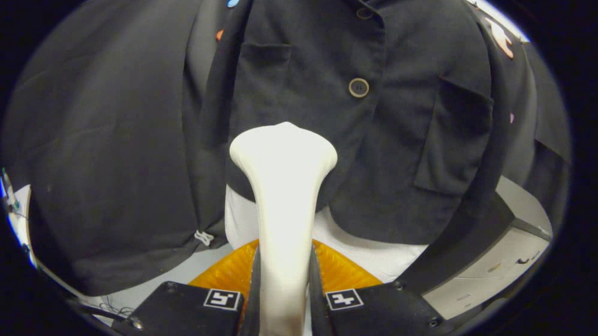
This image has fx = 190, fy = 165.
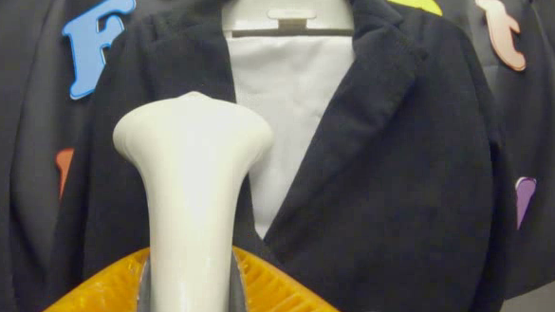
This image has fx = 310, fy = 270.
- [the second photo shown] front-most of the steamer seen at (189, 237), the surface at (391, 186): steamer seen at (189, 237)
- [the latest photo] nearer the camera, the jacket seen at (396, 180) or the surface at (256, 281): surface at (256, 281)
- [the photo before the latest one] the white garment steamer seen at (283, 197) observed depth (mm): 135
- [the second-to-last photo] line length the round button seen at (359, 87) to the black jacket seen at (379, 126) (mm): 58
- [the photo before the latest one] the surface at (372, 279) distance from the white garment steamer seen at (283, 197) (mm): 86
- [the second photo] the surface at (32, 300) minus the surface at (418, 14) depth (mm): 297
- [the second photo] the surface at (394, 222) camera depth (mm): 216
